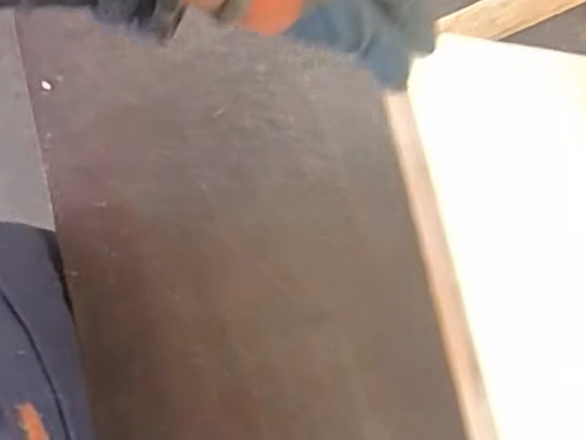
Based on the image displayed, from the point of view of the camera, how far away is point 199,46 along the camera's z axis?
64.4 cm

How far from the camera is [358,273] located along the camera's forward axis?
0.578m

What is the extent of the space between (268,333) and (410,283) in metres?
0.117

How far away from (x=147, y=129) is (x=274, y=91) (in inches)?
4.45

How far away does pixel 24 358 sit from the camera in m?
0.442

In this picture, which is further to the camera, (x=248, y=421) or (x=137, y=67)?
(x=137, y=67)

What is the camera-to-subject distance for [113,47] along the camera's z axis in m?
0.652

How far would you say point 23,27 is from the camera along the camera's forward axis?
665 mm

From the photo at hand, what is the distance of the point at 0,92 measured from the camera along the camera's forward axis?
149.9 cm

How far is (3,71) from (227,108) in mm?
1044

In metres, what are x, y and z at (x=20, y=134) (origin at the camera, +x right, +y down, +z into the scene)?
(-0.552, -0.175, 1.499)

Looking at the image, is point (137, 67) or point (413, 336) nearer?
point (413, 336)

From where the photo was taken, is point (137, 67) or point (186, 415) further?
point (137, 67)

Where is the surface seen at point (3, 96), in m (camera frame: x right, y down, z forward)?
(-0.589, -0.253, 1.498)

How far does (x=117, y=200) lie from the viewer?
24.17 inches

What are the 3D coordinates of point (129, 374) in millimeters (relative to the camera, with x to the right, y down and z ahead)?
(-126, 119, 581)

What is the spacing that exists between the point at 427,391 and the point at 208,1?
0.336 metres

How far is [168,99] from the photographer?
0.635 meters

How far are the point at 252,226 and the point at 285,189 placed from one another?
42 millimetres

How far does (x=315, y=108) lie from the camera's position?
622 mm

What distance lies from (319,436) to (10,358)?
24.5 cm
